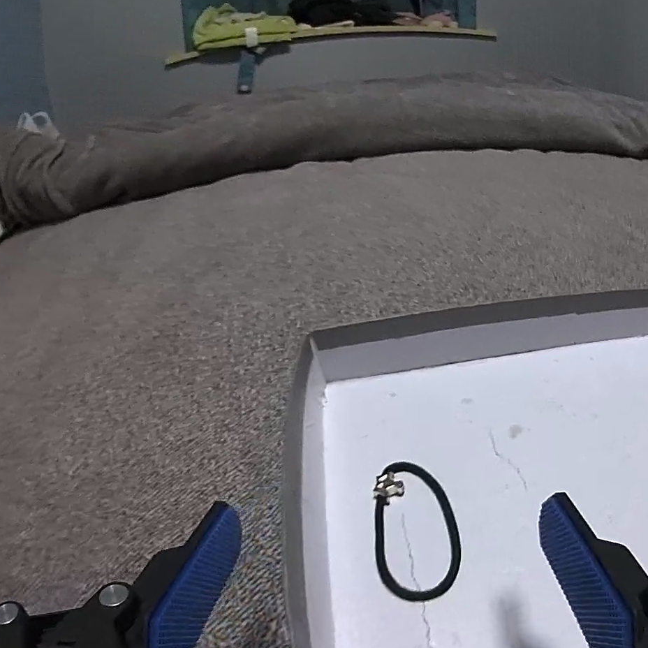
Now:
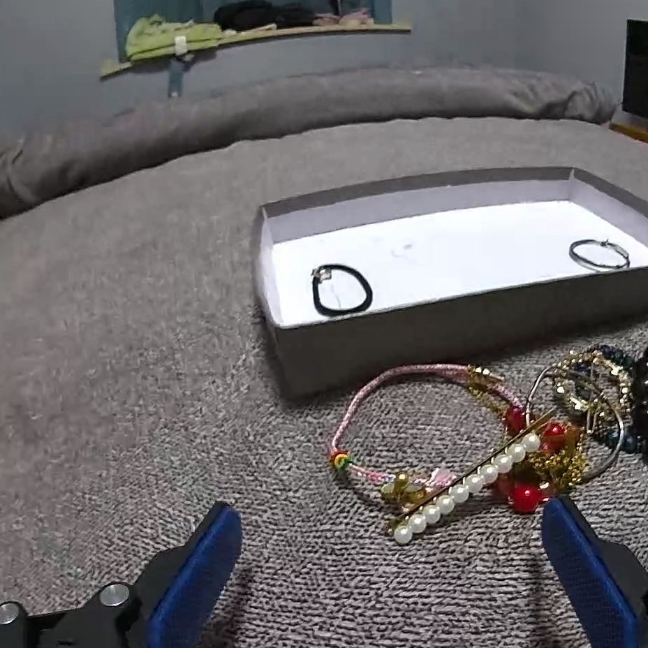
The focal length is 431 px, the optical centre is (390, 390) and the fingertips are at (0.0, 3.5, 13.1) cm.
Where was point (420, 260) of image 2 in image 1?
[532, 466]
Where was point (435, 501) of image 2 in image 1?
out of view
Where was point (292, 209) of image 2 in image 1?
[352, 340]
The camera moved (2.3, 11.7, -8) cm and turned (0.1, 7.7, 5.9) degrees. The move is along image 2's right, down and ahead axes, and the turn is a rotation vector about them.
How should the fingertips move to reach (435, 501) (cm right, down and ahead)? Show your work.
In image 1: out of view, so can't triangulate
Estimated depth ≈ 13.5 cm
Right of the camera = (x - centre x) × depth / focal length = (435 - 390) × 13.5 / 431 = 1.4 cm
Down from the camera = (y - centre y) × depth / focal length = (501 - 390) × 13.5 / 431 = 3.5 cm
Offset = (right, down, depth) - fingertips = (1.4, 3.5, 13.5) - (0.0, 3.5, 13.1) = (1.4, 0.0, 0.4) cm
Between the fingers? yes
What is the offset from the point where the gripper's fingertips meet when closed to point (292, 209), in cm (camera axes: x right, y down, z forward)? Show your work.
In image 1: (352, 340)
Lens distortion: too large to triangulate
Estimated depth ≈ 30.4 cm
Right of the camera ≈ -7.6 cm
Down from the camera ≈ -13.9 cm
Offset = (right, down, depth) - fingertips = (-7.6, -13.9, 30.4) - (0.0, 3.5, 13.1) = (-7.6, -17.4, 17.3) cm
Between the fingers? no
